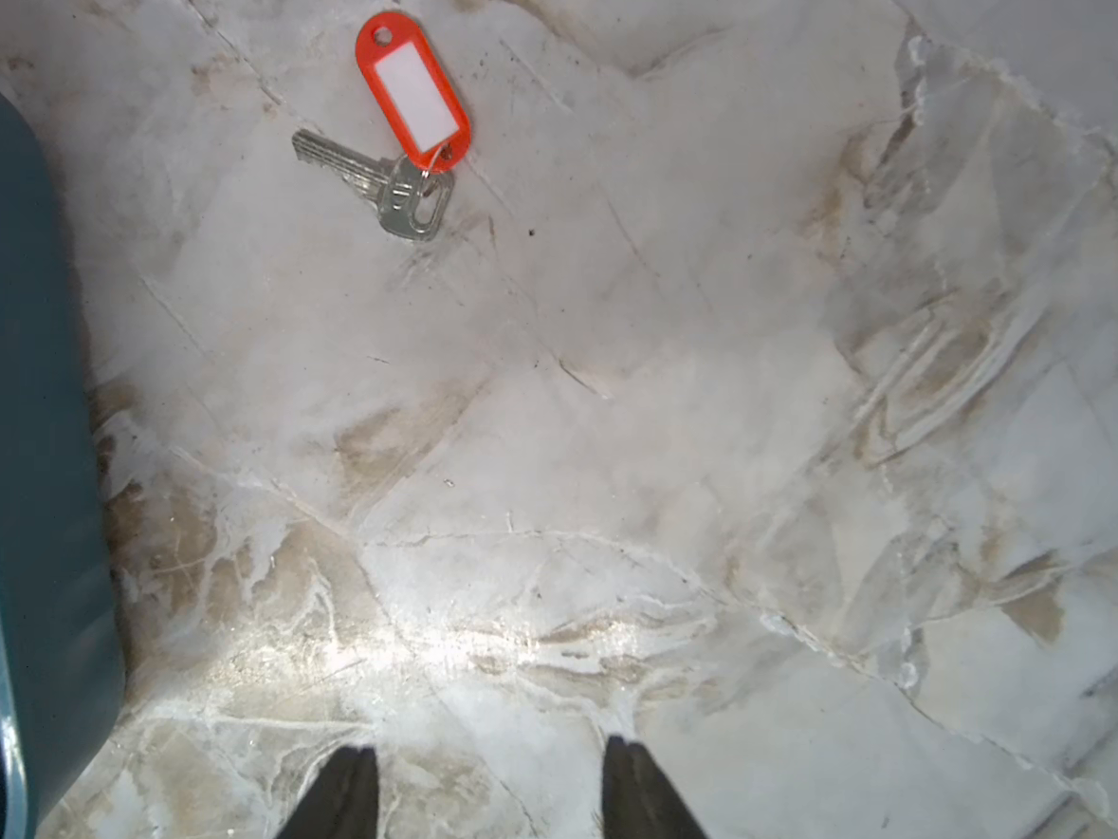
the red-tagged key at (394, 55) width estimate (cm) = 2
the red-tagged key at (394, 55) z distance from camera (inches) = 8
